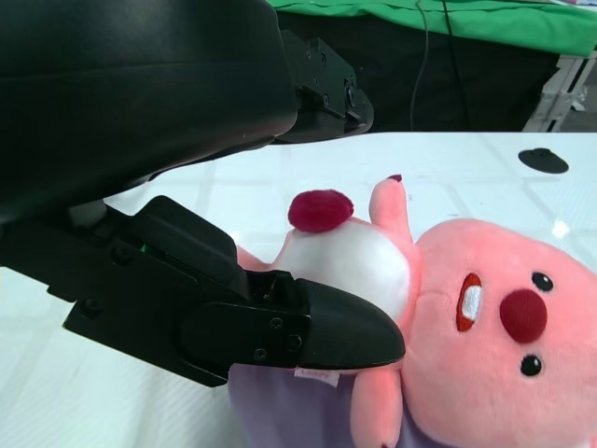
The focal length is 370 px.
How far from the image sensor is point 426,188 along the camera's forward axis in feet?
1.376

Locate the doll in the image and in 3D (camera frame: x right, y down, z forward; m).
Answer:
(485, 308), at (0.087, 0.040, 0.176)

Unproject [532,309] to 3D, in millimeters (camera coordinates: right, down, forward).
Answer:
(105, 39, 169)

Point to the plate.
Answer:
[280, 411]

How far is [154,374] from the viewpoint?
23.8cm

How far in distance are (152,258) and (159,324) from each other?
0.016 meters

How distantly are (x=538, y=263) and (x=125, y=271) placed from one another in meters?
0.189

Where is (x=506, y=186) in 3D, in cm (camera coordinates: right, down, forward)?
(23.6, -4.4, 42.9)

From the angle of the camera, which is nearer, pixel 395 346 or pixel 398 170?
pixel 395 346

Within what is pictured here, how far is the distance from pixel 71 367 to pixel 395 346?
22.5 centimetres

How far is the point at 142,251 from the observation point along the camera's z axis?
7.8 cm

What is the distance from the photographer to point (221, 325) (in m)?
0.086

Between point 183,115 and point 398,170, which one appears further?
point 398,170

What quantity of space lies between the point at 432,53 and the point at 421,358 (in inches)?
27.26

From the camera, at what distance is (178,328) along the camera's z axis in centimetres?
8.5

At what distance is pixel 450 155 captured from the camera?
481mm

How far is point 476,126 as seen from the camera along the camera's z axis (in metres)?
0.814

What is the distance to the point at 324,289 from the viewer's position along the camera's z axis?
10.5 centimetres
